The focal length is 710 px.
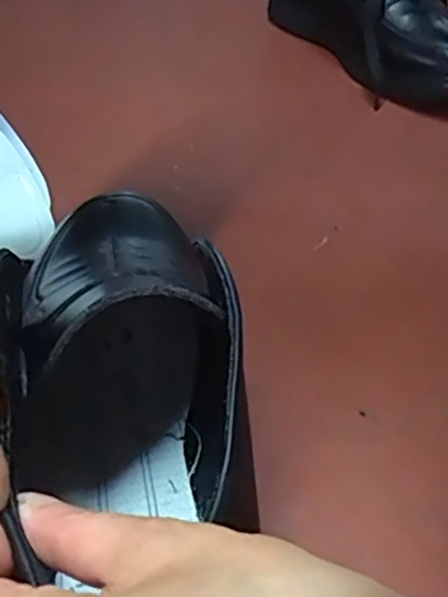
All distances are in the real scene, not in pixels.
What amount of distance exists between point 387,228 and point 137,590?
0.352m

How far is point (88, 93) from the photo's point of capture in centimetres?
84.3

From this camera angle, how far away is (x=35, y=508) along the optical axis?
179mm

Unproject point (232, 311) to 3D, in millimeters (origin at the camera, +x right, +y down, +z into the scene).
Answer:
(3, 4, 213)

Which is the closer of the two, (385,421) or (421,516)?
(421,516)

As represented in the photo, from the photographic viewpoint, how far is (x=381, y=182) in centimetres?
48.1

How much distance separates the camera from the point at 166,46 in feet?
2.967

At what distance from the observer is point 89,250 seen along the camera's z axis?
309 millimetres

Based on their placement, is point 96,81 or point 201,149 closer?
point 201,149

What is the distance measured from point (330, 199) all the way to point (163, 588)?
0.355 meters

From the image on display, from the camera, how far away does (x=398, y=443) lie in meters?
0.302

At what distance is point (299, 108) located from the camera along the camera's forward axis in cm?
55.8

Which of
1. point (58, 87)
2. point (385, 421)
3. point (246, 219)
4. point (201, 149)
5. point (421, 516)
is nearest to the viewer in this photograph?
point (421, 516)

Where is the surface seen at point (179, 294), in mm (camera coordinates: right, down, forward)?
(-13, -1, 210)

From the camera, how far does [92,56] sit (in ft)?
2.677

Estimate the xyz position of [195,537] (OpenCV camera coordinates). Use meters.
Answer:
(-0.006, 0.050, 0.144)

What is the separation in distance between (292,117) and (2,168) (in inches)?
8.92

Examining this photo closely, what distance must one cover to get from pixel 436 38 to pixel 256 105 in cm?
15.9

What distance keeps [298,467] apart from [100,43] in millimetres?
658

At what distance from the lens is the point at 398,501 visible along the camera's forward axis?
28.2 centimetres

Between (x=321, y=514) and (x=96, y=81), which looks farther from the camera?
(x=96, y=81)

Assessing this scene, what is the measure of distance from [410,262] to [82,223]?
0.194 meters

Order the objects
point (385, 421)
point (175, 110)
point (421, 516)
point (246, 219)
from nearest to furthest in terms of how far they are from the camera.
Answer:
point (421, 516)
point (385, 421)
point (246, 219)
point (175, 110)
